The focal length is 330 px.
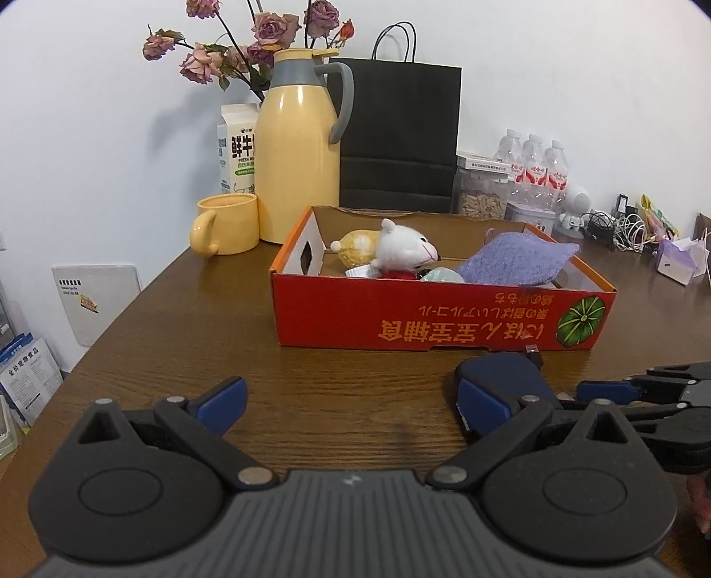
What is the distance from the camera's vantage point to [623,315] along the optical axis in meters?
0.353

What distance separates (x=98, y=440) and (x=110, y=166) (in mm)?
919

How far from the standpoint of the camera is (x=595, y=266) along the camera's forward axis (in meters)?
0.522

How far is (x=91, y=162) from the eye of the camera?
2.135ft

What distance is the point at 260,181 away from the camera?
47.5 centimetres

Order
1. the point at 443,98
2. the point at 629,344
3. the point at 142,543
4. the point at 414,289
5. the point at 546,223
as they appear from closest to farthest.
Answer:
1. the point at 142,543
2. the point at 414,289
3. the point at 629,344
4. the point at 443,98
5. the point at 546,223

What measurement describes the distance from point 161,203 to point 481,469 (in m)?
0.887

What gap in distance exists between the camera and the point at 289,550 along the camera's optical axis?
0.130 feet

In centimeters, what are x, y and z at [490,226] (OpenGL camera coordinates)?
(20.1, 10.3, -45.1)

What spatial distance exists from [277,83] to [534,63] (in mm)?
606

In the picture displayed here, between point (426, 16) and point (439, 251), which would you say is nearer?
point (439, 251)

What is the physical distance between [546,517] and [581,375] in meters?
0.280

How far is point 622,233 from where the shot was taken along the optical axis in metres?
0.656

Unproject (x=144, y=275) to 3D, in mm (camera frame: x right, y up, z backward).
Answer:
(-602, 61, -820)

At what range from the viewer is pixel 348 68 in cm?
39.1

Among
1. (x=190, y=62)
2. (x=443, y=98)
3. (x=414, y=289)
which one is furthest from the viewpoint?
(x=443, y=98)

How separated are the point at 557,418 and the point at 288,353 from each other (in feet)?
0.751

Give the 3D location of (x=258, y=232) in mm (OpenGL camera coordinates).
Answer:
(-150, 101, -501)

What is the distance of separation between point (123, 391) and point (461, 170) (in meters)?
0.622

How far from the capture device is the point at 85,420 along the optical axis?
67 millimetres

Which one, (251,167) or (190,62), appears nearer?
(190,62)

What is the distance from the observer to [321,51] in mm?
386

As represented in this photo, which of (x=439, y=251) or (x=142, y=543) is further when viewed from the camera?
(x=439, y=251)
